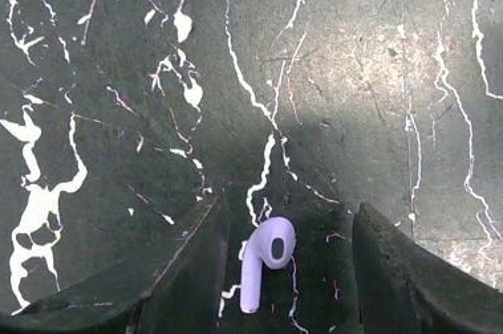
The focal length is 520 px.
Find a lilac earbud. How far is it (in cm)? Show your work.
Pixel: (270, 247)
Edges: (240, 293), (287, 220)
Size in pixels = √((287 - 240)² + (293 - 220)²) = 87 px
Physical size ≈ 2.8 cm
Depth = focal length · physical size / size in pixels = 520 · 2.8 / 87 = 16.7 cm
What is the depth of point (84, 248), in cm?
16.9
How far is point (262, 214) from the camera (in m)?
0.17
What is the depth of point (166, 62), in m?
0.17
